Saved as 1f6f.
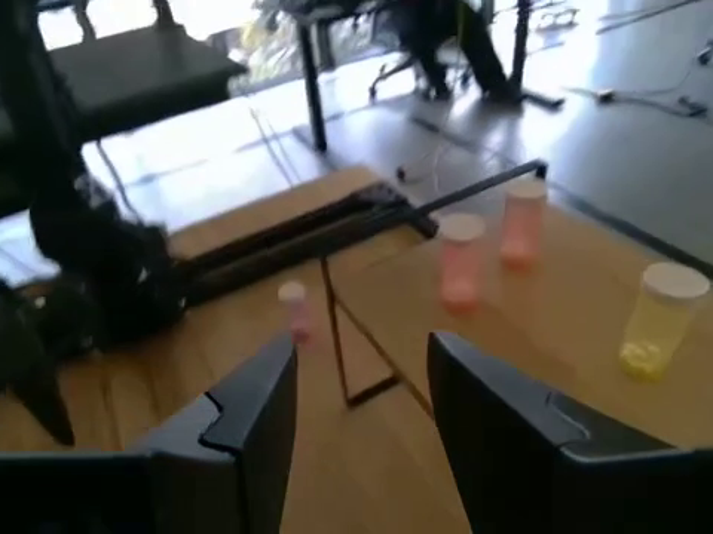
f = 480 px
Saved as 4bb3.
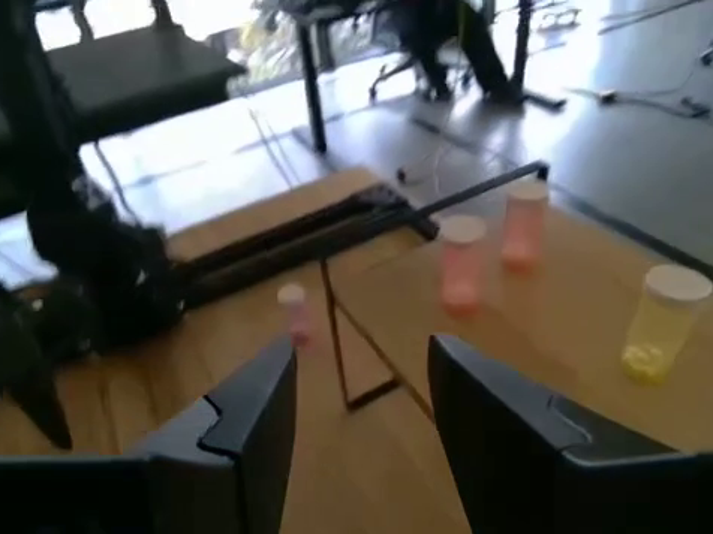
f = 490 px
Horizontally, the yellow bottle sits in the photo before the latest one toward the right.
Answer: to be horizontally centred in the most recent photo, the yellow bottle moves left.
